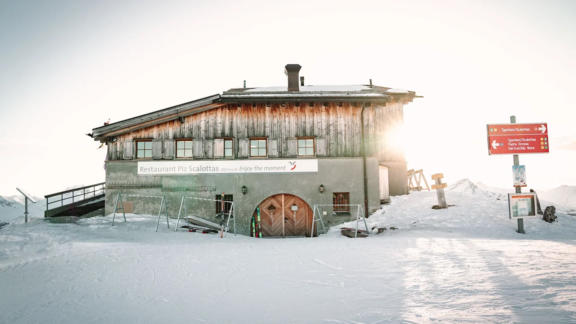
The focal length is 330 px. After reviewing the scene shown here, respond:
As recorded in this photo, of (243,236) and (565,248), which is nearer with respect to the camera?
(565,248)

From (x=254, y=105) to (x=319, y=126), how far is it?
11.9ft

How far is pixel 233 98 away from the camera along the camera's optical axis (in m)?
16.5

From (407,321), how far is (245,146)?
1358cm

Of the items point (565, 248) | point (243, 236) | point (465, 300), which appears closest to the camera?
point (465, 300)

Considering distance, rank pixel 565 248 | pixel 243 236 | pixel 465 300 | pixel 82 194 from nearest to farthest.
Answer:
1. pixel 465 300
2. pixel 565 248
3. pixel 243 236
4. pixel 82 194

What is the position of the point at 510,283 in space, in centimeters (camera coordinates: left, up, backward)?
(-380, -208, -559)

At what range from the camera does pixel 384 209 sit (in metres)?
17.1

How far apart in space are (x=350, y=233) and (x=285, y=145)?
19.3ft

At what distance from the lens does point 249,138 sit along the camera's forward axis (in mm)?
17125

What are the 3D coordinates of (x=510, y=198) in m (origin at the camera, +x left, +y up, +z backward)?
(-8.88, -1.44, -13.03)

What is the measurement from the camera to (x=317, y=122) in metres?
17.4

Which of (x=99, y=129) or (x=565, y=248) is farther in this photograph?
(x=99, y=129)

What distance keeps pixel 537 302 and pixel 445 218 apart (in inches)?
402

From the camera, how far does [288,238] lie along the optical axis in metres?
16.2

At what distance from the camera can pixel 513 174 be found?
44.0 ft

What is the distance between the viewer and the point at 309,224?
56.0 feet

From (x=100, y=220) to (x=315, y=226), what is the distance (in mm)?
9853

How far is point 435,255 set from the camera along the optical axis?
8.24 metres

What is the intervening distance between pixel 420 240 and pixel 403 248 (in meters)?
1.89

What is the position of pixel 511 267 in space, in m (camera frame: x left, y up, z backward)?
(-4.57, -2.15, -6.70)

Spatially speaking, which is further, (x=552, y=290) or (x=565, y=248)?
(x=565, y=248)

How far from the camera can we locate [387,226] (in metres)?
14.7
